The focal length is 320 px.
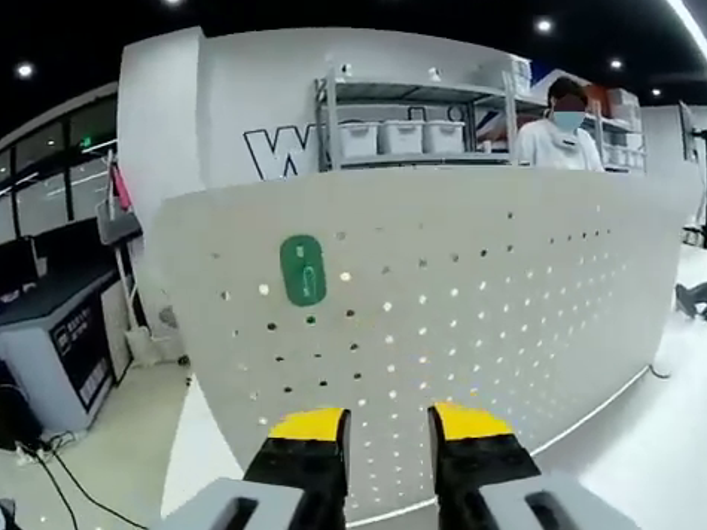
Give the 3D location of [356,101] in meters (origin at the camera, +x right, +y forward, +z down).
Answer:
(0.002, 2.321, -1.324)

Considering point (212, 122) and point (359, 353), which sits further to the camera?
point (212, 122)

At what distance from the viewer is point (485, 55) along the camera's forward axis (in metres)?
2.613

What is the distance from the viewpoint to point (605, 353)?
312 mm

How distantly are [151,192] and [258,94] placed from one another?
1152 mm

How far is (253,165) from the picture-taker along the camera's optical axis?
2362mm

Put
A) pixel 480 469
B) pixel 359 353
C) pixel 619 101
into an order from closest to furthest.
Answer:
1. pixel 480 469
2. pixel 359 353
3. pixel 619 101

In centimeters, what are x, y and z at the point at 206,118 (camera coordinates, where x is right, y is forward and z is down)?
(-122.9, 216.9, -117.7)

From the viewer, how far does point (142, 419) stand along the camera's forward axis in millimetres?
1423

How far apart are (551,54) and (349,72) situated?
298.1 centimetres

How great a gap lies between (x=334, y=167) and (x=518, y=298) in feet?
6.063

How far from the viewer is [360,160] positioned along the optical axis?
201.4 cm

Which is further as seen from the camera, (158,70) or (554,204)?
(158,70)

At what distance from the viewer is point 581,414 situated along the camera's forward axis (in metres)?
0.340

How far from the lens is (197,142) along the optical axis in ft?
6.458

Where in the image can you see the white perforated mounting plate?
[494,298]

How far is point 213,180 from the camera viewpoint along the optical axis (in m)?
2.305

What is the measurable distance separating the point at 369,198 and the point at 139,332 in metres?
2.514
